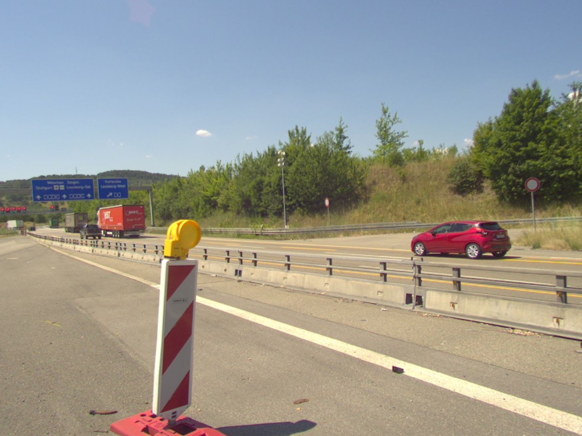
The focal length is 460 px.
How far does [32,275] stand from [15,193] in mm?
62086

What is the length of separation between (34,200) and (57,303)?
69.6m

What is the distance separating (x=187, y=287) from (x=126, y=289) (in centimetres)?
164

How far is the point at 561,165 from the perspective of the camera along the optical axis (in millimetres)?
34345

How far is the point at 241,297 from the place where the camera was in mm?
10062

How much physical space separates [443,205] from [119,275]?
33.0 meters

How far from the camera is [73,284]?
13.0 metres

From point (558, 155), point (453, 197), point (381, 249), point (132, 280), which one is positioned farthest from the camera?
point (453, 197)

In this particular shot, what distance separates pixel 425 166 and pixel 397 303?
4239 cm

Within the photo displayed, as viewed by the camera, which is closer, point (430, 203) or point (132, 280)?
point (132, 280)

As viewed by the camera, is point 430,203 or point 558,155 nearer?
point 558,155

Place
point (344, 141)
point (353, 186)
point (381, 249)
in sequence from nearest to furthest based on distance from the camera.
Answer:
point (381, 249)
point (353, 186)
point (344, 141)

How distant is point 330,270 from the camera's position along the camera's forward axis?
52.1 ft

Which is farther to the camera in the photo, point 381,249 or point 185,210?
point 185,210

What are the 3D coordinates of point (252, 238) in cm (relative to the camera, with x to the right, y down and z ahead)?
(-382, 193, 4410)

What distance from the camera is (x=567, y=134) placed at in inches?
1424

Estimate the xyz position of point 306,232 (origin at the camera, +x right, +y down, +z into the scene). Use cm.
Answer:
(149, 137, 4382)

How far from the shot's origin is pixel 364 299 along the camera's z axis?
28.6 feet

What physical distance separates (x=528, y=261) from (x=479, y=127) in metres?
29.2

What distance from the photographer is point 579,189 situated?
3520 cm

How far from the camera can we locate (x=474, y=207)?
39646 mm

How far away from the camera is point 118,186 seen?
7653cm

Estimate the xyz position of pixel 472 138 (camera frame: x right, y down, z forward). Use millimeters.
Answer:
(16704, -7077, 43199)
